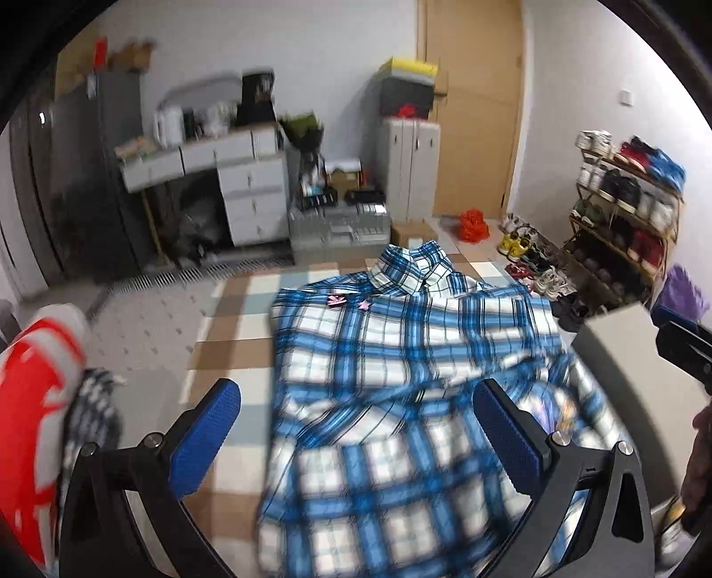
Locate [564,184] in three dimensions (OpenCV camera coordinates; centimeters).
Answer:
(132.4, -75.7, 123.3)

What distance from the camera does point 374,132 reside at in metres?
1.426

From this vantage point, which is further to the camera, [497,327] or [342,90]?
[342,90]

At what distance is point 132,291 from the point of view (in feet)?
3.901

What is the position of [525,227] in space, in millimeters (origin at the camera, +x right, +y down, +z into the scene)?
(1146, -517, 1535)

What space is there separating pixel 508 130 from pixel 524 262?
102.1 centimetres

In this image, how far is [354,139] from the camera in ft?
4.754

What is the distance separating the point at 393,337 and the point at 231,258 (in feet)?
4.020

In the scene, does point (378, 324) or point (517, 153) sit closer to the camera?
point (378, 324)

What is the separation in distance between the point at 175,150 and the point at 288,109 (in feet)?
2.275

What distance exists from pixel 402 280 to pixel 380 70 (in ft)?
4.749

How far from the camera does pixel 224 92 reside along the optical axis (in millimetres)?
1028

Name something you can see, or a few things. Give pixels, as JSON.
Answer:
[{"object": "table", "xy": [232, 311]}]

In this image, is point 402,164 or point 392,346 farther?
point 402,164

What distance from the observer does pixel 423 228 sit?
4.339 ft

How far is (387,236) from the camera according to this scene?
1.239m

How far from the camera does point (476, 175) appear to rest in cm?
168.4

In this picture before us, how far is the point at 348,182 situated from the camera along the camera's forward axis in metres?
1.200
